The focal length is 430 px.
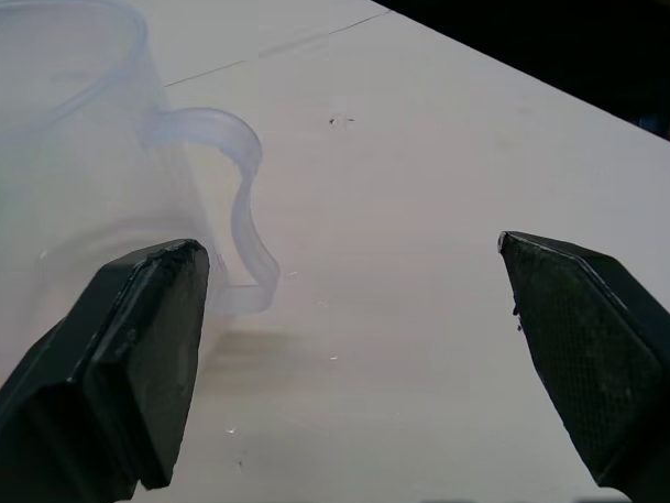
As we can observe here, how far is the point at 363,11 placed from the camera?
0.42 metres

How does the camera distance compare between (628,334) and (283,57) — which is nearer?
(628,334)

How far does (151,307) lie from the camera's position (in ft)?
0.21

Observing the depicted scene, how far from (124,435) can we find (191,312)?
28 mm

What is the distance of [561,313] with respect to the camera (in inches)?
2.98

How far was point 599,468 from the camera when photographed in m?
0.07

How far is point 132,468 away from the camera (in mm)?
64

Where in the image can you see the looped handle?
(239, 203)

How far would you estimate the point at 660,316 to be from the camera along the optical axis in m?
0.06

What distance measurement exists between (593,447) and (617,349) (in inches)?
0.68

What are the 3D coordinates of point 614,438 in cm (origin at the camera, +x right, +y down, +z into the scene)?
(4.2, 2.8, 6.4)

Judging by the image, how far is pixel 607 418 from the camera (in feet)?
0.21

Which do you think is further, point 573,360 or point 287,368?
point 287,368

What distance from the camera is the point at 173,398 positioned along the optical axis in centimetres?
7.0

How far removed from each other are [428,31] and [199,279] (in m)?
0.37

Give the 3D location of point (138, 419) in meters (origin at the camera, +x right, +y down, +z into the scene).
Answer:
(-0.028, 0.024, 0.061)

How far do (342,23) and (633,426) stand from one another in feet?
1.37

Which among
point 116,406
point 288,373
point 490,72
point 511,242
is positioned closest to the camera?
point 116,406
